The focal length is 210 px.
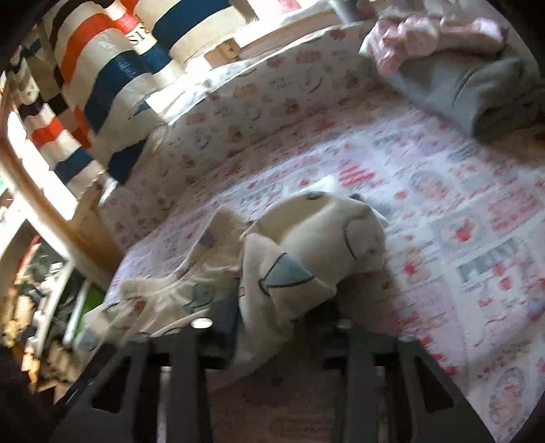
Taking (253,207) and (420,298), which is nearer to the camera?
(420,298)

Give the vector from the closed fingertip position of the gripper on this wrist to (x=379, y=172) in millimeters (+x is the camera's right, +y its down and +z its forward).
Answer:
(95, -88, 37)

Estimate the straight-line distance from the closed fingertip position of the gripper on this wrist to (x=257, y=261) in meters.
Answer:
0.044

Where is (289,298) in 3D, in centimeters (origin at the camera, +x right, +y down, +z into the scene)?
(0.7, 2.7, 8.1)

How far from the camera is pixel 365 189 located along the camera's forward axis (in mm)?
162

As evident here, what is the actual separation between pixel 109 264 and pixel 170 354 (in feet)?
4.649

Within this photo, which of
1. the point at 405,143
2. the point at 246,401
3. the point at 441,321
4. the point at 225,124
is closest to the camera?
the point at 441,321

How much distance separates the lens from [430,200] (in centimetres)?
11.9

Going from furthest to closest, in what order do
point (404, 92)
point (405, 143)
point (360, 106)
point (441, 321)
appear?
point (360, 106), point (404, 92), point (405, 143), point (441, 321)

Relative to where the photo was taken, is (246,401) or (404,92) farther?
(404,92)

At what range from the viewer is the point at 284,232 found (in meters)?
0.106

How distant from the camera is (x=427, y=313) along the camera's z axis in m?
0.080

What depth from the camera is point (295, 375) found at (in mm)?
96

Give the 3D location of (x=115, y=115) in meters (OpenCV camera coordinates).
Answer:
(-0.260, -0.190, 0.235)

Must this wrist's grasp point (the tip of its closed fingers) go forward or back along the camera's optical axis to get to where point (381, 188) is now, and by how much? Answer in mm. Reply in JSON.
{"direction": "forward", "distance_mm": 23}

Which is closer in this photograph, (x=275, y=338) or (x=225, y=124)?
(x=275, y=338)

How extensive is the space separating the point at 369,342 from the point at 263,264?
0.178ft

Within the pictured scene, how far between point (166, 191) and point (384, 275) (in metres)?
0.512

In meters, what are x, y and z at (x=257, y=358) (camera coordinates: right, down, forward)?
(-0.007, 0.059, 0.083)

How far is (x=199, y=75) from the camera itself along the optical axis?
407 mm

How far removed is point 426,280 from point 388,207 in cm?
6.5

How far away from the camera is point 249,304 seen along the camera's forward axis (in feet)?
0.280

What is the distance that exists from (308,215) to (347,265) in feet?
0.108

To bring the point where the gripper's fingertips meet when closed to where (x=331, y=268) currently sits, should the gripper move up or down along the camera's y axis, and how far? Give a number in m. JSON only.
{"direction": "up", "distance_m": 0.020}

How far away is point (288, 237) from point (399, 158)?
14.6 centimetres

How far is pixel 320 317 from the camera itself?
0.081 meters

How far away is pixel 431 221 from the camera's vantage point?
11.0 cm
